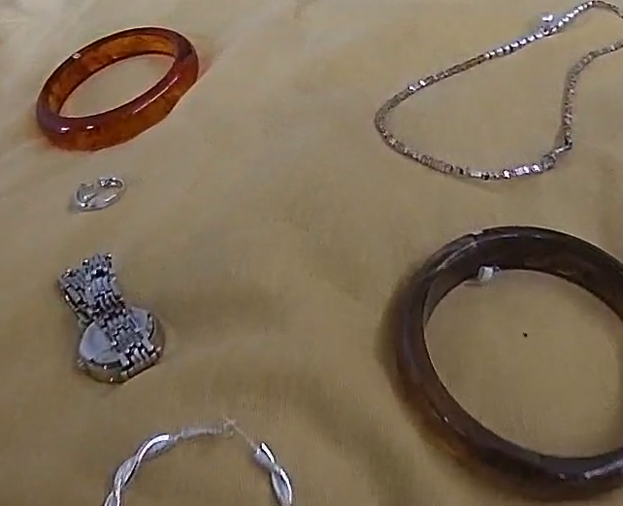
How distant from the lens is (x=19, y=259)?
175 millimetres

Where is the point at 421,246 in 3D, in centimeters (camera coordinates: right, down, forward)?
(3.0, -0.3, 16.3)

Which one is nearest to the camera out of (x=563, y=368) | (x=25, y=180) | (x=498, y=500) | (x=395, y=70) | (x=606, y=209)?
(x=498, y=500)

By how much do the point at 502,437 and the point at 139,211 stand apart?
0.127m

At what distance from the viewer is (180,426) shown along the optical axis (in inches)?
4.99

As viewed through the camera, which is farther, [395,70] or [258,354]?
[395,70]

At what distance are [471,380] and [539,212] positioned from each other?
0.212ft

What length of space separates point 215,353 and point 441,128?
4.47 inches

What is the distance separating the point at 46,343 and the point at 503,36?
0.225 meters

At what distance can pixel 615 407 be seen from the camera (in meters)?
0.124

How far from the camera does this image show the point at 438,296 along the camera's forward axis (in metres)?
0.149

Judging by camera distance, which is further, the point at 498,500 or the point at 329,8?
the point at 329,8

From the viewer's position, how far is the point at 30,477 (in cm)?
11.8

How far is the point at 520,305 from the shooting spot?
0.147 m

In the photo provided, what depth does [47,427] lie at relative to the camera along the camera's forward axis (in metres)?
0.129

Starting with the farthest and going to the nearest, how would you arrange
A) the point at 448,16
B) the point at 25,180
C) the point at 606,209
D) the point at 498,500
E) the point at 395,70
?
the point at 448,16 → the point at 395,70 → the point at 25,180 → the point at 606,209 → the point at 498,500

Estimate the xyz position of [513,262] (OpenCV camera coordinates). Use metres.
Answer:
(0.055, 0.001, 0.157)

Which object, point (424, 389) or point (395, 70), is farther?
point (395, 70)

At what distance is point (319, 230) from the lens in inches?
6.68

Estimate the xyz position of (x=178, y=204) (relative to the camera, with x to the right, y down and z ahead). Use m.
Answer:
(-0.041, -0.016, 0.185)

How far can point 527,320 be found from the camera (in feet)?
0.470

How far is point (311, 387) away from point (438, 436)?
31 millimetres

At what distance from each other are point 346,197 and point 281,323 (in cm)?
5.0
